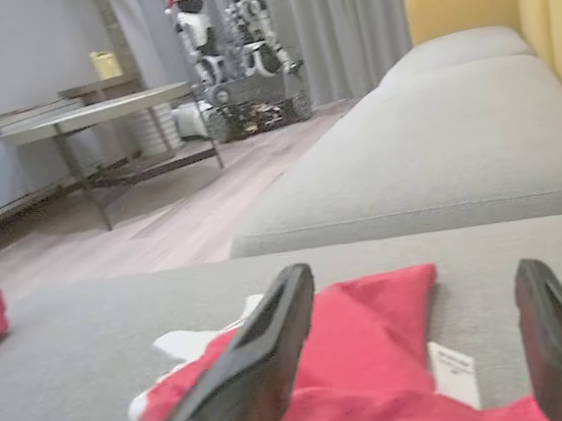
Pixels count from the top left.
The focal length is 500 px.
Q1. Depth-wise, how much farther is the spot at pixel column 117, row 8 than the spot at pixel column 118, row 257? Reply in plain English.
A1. The distance from the camera to the spot at pixel column 117, row 8 exceeds that to the spot at pixel column 118, row 257 by 1.98 m.

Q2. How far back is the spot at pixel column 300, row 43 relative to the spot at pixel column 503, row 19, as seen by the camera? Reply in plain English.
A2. The camera's distance to the spot at pixel column 300, row 43 is greater than its distance to the spot at pixel column 503, row 19 by 1.40 m.

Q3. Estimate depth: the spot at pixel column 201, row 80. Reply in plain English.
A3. From the lens, the spot at pixel column 201, row 80 is about 4.05 m away.

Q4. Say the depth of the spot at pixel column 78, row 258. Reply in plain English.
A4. Relative to the camera, the spot at pixel column 78, row 258 sits at a depth of 2.07 m.

